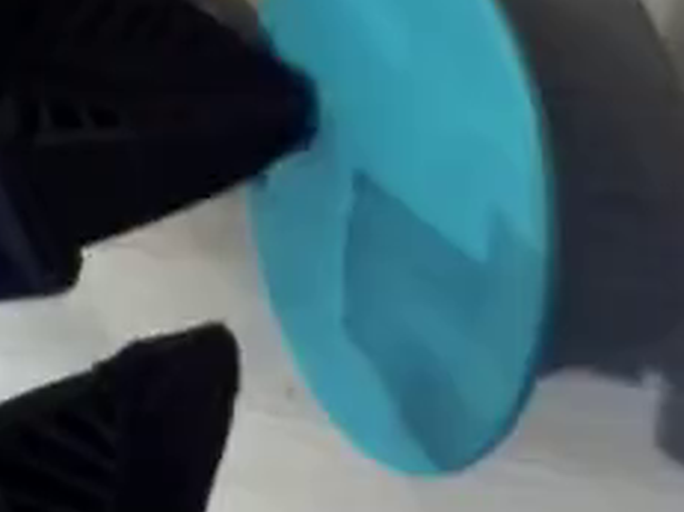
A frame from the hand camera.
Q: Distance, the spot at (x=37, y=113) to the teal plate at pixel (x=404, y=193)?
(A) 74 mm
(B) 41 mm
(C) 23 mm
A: (A) 74 mm
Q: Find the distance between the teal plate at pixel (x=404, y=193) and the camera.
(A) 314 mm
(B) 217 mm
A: (B) 217 mm
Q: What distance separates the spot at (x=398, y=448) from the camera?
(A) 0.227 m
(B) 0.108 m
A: (A) 0.227 m
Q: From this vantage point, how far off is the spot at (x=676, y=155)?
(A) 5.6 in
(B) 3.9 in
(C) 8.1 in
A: (C) 8.1 in
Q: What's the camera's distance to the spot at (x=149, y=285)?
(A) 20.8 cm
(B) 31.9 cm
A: (B) 31.9 cm
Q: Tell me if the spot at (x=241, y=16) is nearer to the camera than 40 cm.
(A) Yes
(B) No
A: (A) Yes
